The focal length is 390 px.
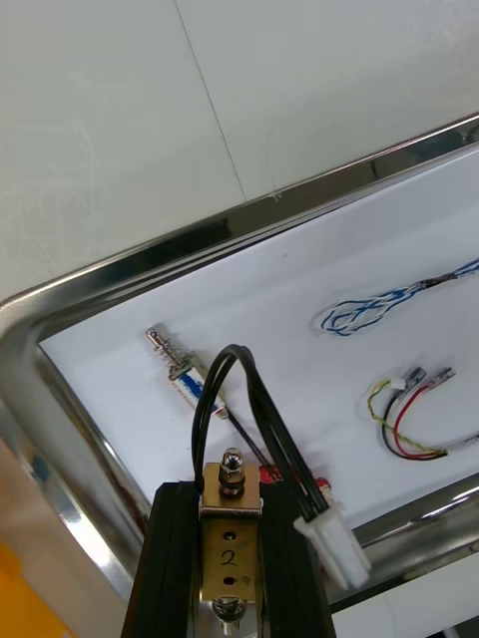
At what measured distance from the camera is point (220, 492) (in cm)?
9.2

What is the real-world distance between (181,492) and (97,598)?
0.759 ft

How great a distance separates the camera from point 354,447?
0.241 meters

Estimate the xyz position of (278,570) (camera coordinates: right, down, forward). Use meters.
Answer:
(0.009, 0.050, 0.074)

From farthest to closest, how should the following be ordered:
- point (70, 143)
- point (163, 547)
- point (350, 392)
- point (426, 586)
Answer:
point (426, 586), point (350, 392), point (70, 143), point (163, 547)

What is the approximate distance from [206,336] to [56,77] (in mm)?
130

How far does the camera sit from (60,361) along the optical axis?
19.2 centimetres

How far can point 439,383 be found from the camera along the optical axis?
23.0 centimetres

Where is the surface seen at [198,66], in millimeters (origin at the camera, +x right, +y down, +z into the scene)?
(-13, -102, 163)

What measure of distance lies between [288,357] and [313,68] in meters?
0.139

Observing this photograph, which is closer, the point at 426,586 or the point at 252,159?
the point at 252,159

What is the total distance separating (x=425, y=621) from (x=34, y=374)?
14.58 inches

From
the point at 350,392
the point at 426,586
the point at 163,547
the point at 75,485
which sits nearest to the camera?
the point at 163,547

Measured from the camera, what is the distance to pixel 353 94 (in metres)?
0.176

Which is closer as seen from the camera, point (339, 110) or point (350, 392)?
point (339, 110)

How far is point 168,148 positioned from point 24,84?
0.061 m

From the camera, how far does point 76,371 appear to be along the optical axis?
19.5 cm

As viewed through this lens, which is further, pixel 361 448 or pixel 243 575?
pixel 361 448

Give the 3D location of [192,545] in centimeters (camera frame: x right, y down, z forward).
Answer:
(-0.8, 4.9, 8.0)

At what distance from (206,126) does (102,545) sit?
210mm

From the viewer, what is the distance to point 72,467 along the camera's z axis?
0.191 meters

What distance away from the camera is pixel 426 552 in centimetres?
24.8

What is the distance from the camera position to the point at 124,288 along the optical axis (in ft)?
0.597
